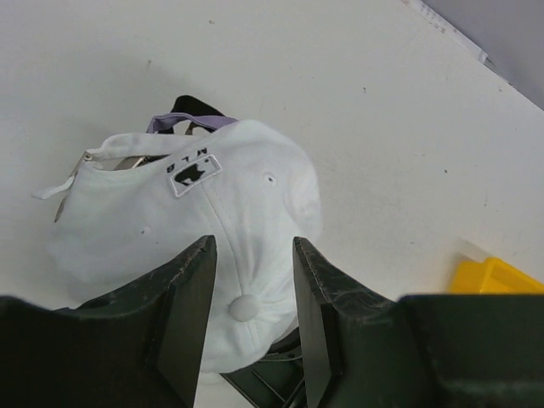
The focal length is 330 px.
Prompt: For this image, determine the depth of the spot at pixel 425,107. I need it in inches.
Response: About 22.0 inches.

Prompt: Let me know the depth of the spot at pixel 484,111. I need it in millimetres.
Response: About 605 millimetres.

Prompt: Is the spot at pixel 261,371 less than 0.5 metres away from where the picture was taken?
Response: Yes.

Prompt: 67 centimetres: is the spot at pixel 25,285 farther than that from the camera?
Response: No.

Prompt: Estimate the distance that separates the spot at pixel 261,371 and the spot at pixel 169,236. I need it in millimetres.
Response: About 237 millimetres.

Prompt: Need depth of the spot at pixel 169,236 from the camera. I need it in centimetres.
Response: About 17.0 centimetres.

